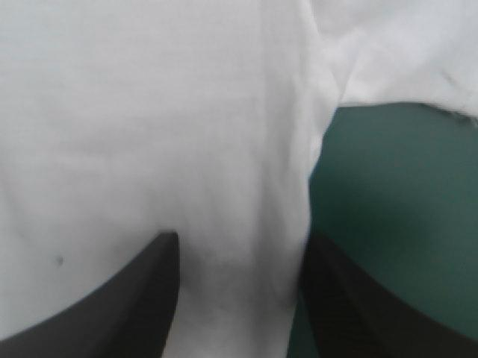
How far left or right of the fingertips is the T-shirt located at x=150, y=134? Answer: 0.031 meters left.
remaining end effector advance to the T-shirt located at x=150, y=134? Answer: Approximately 0.016 meters.
